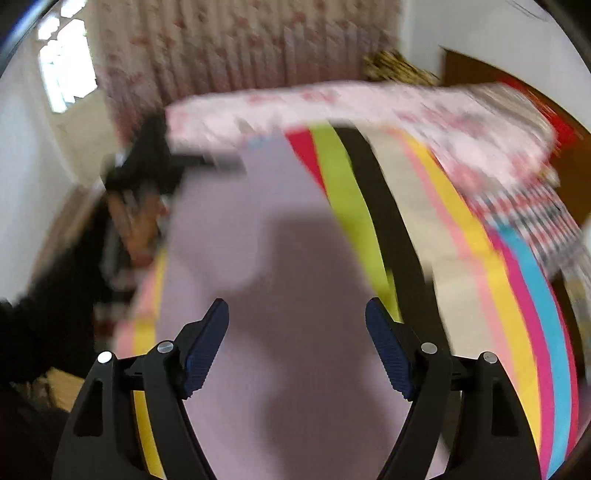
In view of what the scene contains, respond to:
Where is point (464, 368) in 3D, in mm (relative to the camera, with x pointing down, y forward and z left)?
(48, 61, -65)

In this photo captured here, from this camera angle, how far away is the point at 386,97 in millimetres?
844

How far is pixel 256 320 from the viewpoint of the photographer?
8.59 inches

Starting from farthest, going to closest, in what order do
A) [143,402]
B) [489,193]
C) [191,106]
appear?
[191,106] → [489,193] → [143,402]

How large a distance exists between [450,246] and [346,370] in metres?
0.20

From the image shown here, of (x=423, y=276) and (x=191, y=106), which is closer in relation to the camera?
(x=423, y=276)

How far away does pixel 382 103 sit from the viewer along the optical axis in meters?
0.82

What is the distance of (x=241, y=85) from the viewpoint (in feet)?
4.52

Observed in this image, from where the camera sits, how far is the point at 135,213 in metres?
0.24

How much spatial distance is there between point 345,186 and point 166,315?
0.939 feet

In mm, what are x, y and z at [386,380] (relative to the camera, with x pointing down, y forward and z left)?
(126, 173, -83)

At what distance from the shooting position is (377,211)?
0.28 m

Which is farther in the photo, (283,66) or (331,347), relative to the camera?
(283,66)

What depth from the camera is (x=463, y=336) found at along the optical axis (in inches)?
7.31

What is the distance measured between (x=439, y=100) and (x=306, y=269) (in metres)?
1.24

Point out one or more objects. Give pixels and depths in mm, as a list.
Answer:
- pants (280, 295): 232 mm
- rainbow-striped sheet (476, 240): 255 mm
- pink floral quilt (369, 103): 813 mm

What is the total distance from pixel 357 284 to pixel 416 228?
0.388 ft

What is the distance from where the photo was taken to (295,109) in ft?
2.04
